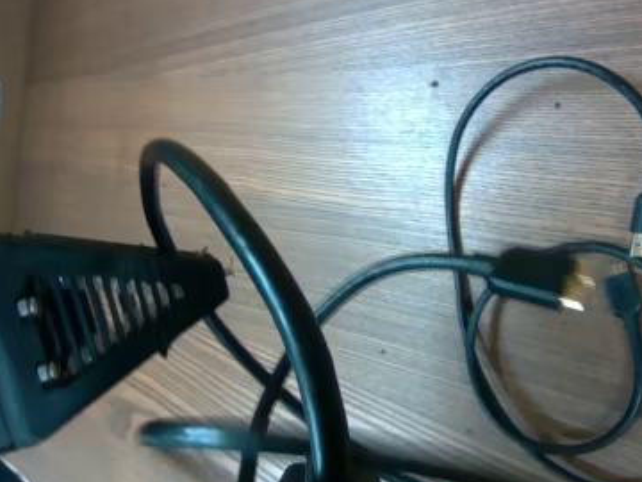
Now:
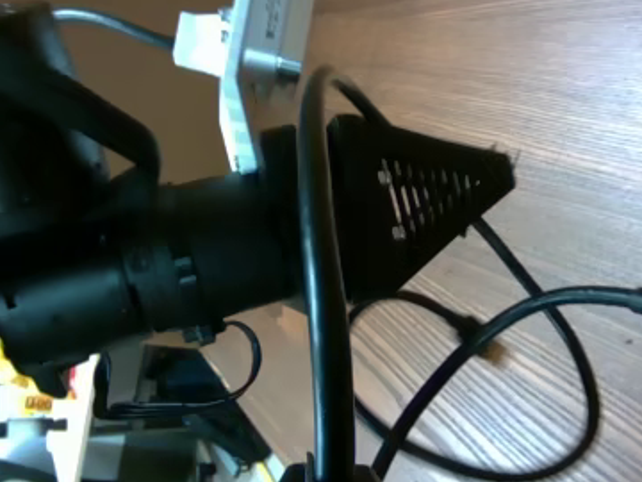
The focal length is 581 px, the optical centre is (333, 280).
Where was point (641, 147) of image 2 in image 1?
[361, 177]
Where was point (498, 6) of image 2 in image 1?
[228, 62]
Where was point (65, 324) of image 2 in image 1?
moved
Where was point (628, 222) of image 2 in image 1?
[363, 244]
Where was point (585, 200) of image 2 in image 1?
[327, 230]
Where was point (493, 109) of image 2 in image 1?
[238, 157]
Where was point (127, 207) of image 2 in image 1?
moved
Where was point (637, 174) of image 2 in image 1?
[363, 201]
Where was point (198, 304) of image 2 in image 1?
moved
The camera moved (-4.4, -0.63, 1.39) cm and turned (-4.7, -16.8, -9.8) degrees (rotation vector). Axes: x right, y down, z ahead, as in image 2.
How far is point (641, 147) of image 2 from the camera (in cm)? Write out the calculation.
In image 1: (361, 177)
Lens distortion: small
Without the rotation = (361, 177) rotated by (4.7, 16.8, 9.8) degrees = (564, 141)
Disparity in x = 564 - 641 = -77 px
Pixels from centre = 564 - 333 = 231 px
Depth = (focal length * move right - pixels from centre * move ahead) / disparity = (581 * (-4.4) - 231 * 1.39) / (-77) = (-2556.4 - 321.09) / (-77) = -2877.49 / (-77) = 37.4 cm
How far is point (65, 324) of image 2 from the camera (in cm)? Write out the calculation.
In image 1: it moved, so can't triangulate
Depth by eye ~ 19.7 cm
